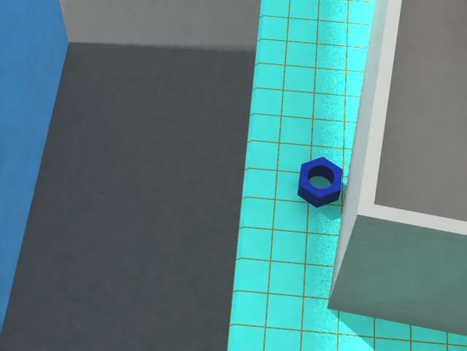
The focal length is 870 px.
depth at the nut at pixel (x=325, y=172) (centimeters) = 34
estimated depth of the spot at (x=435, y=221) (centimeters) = 25
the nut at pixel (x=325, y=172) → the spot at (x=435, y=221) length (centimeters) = 9
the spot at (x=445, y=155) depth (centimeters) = 35
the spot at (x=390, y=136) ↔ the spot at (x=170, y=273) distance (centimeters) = 88
